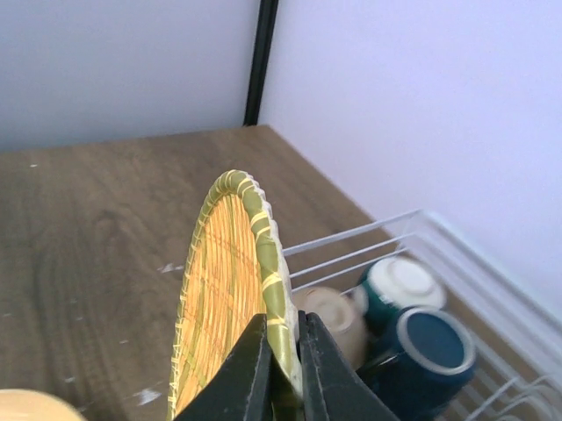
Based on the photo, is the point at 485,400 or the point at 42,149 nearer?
the point at 485,400

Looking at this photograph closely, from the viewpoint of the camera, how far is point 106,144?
25.80 inches

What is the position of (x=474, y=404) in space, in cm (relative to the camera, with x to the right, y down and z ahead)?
(22.4, 22.3, 38.8)

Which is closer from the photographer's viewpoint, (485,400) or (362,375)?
(362,375)

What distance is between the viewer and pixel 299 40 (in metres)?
0.69

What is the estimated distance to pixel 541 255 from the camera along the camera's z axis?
1.381ft

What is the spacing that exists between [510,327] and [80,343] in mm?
541

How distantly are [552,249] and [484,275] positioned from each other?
0.320ft

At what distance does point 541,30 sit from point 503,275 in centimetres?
30.1

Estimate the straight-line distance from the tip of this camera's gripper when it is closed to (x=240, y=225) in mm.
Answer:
56

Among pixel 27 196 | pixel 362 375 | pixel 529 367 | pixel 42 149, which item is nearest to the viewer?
pixel 362 375

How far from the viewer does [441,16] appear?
44.8 cm

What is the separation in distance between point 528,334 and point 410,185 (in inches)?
10.21

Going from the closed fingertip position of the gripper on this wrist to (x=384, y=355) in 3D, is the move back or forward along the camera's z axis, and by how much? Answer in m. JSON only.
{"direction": "forward", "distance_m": 0.230}

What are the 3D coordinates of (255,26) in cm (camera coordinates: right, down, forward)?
(-5.2, -41.0, 76.0)

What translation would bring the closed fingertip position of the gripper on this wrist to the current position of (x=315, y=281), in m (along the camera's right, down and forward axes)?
(0.048, 0.063, 0.375)

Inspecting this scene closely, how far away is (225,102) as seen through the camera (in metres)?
0.84

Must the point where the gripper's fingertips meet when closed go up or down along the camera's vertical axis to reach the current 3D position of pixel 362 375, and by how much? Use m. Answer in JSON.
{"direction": "down", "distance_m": 0.127}

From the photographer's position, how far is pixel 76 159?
0.60 m

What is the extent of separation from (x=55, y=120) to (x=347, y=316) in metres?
0.64

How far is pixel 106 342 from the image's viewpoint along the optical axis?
0.37 m

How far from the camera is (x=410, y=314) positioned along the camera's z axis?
0.34m

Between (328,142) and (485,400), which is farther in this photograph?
(328,142)

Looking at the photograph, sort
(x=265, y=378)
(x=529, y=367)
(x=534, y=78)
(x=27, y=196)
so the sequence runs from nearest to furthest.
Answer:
(x=265, y=378) → (x=534, y=78) → (x=529, y=367) → (x=27, y=196)

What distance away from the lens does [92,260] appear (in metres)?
0.45

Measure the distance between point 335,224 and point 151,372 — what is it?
0.37m

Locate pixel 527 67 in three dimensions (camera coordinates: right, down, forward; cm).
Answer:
(28.1, -16.2, 38.4)
